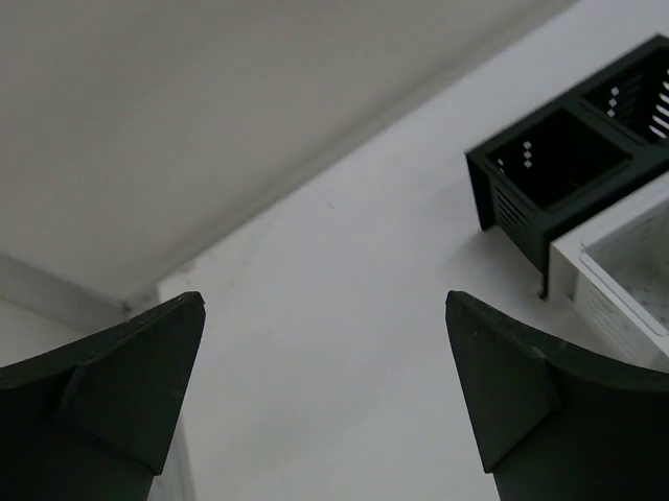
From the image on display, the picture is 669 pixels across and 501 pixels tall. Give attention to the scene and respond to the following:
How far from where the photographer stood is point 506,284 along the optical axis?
1.382 ft

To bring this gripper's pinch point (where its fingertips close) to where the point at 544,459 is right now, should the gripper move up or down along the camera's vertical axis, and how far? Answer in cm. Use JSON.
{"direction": "down", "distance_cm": 2.4}

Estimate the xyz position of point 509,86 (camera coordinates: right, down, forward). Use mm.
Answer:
(233, -231, 550)

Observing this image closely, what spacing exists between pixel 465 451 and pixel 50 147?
53.9cm

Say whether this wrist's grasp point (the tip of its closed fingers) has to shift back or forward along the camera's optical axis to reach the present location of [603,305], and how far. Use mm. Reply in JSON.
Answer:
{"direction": "forward", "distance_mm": 150}

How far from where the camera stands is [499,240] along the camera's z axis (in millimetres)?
448

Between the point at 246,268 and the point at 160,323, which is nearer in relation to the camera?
the point at 160,323

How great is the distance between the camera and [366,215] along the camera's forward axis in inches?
21.24

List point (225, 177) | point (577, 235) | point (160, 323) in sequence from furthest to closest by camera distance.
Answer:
point (225, 177) → point (577, 235) → point (160, 323)

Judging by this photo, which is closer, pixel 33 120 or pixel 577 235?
pixel 577 235

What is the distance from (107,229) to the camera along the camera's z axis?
1.850 feet

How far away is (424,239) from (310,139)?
239 millimetres

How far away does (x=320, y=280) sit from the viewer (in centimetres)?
51.8

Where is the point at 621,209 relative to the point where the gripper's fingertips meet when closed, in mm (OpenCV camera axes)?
(205, -49, 134)

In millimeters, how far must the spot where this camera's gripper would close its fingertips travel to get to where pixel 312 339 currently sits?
342

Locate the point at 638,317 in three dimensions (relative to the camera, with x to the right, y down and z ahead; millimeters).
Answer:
(184, 38, 248)

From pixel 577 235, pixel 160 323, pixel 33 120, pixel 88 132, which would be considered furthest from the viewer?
pixel 88 132

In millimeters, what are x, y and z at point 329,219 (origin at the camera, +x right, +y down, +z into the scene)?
(-11, -50, 562)

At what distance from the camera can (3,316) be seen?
1.670 feet

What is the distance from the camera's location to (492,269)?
43.5cm

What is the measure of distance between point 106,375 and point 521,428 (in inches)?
3.65

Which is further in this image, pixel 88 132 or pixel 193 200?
pixel 193 200

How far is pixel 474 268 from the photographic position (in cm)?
44.4

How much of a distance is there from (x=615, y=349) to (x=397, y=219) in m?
0.269

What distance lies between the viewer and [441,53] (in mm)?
593

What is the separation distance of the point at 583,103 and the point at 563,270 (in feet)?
0.457

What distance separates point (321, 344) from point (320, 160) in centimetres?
29.8
